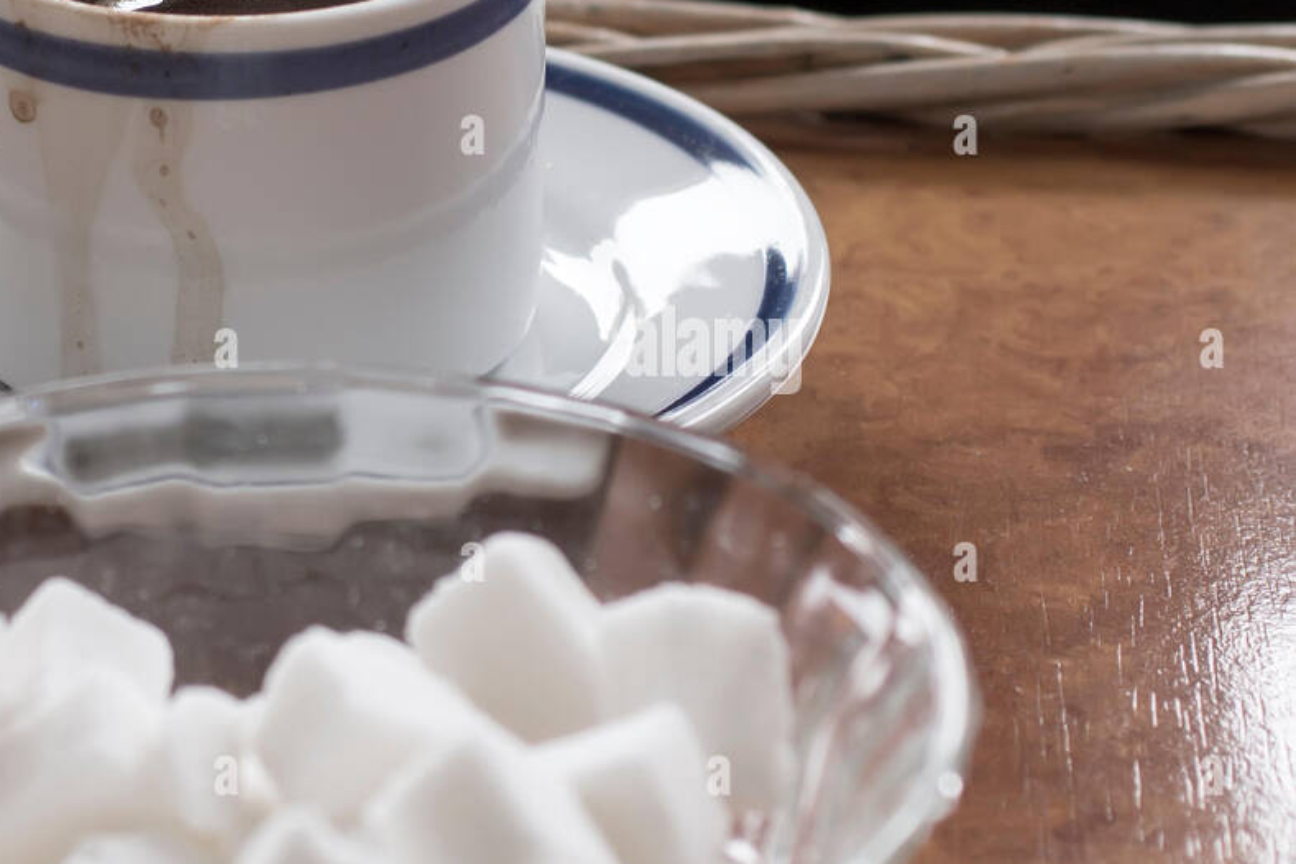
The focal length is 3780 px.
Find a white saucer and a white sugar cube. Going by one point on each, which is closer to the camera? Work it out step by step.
White saucer: at (610, 311), depth ≈ 41.1 cm
White sugar cube: at (488, 825), depth ≈ 29.7 cm
Depths: 29.7 < 41.1
Closer: white sugar cube
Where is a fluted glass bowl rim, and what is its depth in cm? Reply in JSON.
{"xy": [307, 375], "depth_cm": 33.2}
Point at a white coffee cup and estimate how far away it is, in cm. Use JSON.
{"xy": [209, 105], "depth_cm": 36.9}
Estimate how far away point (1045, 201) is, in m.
0.45
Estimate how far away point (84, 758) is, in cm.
31.1
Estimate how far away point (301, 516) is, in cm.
33.9
